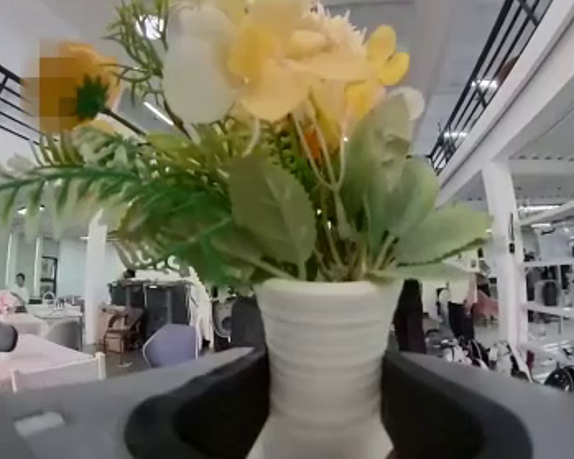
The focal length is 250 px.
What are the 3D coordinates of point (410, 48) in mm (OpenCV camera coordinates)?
(2774, -4313, 4652)

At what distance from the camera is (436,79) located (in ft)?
13.41

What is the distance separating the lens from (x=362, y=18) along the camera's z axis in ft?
13.62

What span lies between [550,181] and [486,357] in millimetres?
3256

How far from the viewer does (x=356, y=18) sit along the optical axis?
13.642ft

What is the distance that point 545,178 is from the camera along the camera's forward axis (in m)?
2.56

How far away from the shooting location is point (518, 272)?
6.316 feet

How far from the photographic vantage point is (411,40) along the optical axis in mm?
4405

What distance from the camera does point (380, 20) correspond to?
411.5 centimetres

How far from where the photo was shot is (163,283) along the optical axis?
3.48 metres

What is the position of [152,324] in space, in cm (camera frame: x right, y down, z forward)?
(-200.6, 138.2, 338.7)

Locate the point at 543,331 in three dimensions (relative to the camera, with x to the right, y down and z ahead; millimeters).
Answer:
(2663, 1102, 1700)

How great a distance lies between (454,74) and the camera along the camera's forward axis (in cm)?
461.1
